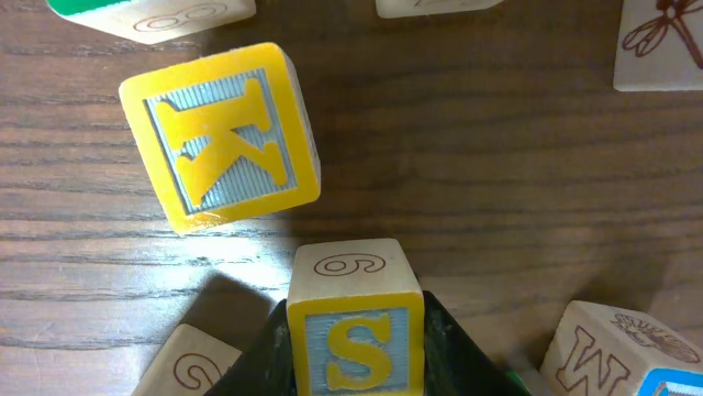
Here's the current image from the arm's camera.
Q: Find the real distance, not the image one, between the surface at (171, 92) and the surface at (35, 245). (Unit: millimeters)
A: Straight line: 73 millimeters.
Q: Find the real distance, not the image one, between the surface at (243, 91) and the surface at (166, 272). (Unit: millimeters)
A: Straight line: 67 millimeters.
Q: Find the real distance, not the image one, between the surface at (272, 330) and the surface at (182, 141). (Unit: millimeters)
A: Straight line: 41 millimeters.
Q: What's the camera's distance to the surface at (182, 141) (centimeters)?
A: The depth is 6.4 centimeters.
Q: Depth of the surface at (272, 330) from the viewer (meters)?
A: Around 0.072 meters.
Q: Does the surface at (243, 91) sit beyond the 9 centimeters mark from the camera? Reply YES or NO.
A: NO.
